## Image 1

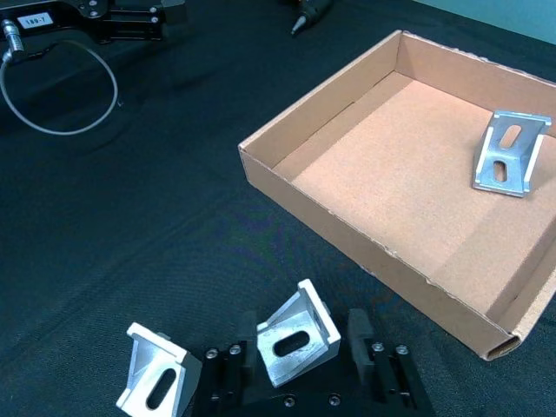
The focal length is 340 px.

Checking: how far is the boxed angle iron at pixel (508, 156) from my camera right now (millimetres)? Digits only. 256
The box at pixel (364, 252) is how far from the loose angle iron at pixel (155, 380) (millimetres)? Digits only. 142
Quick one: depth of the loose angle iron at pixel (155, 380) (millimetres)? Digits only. 190
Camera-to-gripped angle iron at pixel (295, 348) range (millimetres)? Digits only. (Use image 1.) 197
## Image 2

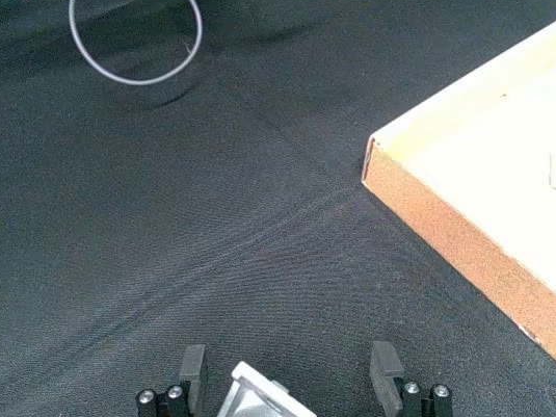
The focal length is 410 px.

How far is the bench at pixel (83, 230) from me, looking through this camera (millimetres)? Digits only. 238
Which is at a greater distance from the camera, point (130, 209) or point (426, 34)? point (426, 34)
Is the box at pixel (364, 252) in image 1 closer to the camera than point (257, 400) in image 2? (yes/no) no
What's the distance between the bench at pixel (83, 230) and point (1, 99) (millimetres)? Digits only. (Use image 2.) 150
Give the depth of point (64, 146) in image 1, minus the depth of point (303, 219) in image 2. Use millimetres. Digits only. 83
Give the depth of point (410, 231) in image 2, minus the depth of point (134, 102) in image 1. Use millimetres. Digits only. -120
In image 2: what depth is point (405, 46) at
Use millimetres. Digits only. 332
